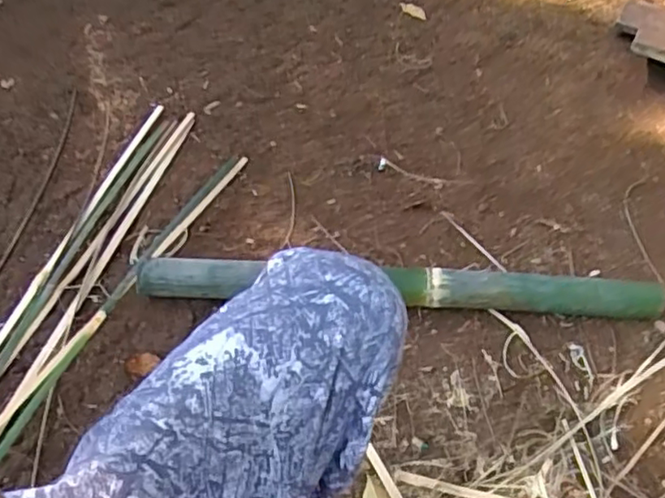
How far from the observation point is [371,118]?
3.898 feet

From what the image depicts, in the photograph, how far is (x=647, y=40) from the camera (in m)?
1.257

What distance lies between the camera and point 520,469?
0.792 m

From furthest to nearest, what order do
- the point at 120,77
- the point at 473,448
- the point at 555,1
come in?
1. the point at 555,1
2. the point at 120,77
3. the point at 473,448

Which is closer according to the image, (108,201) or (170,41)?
(108,201)

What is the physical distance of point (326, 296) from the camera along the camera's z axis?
0.435m

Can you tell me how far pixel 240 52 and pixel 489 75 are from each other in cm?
50.3

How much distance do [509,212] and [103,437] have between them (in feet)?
2.597

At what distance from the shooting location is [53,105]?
117.9 centimetres

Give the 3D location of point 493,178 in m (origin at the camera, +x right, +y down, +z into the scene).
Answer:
(0.282, -0.125, 1.110)

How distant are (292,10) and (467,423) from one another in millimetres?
955

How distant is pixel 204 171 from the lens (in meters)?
1.053

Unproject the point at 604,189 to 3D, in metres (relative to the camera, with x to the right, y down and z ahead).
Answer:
(0.475, -0.104, 1.107)

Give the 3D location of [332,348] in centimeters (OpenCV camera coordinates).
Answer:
(0.0, 6.8, 42.8)

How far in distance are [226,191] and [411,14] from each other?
2.072ft

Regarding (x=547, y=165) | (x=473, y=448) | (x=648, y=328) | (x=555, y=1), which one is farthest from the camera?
(x=555, y=1)

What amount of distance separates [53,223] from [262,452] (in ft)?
2.361

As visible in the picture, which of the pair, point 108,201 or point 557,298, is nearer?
point 557,298

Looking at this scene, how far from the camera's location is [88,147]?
110.5 centimetres

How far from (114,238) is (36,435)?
1.026 ft

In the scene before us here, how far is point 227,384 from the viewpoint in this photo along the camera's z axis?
427mm

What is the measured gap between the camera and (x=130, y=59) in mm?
1288

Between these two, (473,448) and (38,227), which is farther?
(38,227)
